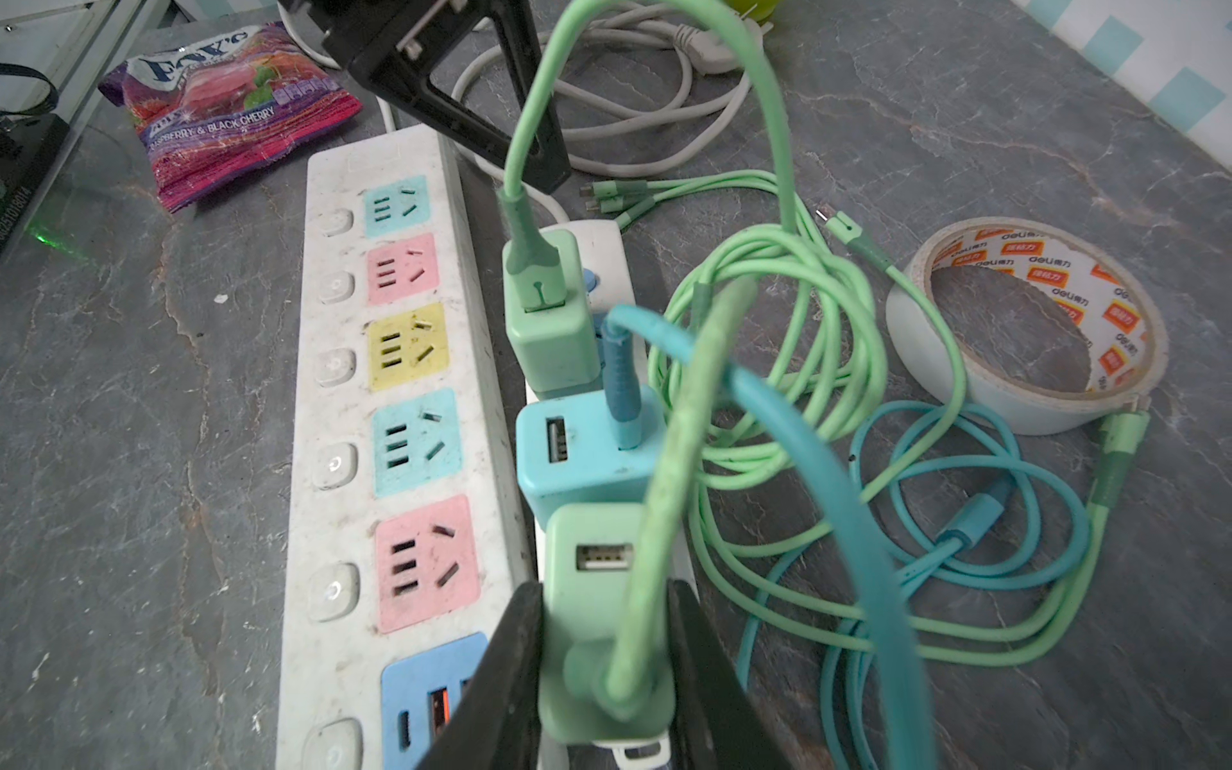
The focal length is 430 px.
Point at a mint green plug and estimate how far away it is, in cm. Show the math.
Location: (536, 282)
Opposite edges: (518, 191), (540, 309)
Apparent size = √((540 − 518)² + (309 − 191)²) = 120 px
Real size ≈ 3.4 cm
Distance from the camera = focal length × real size ÷ apparent size = 430 × 3.4 ÷ 120 = 12.2 cm
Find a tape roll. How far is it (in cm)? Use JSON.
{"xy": [1037, 252], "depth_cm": 20.0}
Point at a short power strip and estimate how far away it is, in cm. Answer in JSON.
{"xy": [408, 549], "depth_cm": 15.0}
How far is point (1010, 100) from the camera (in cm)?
26.7
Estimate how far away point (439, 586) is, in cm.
14.5
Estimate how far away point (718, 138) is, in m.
0.275
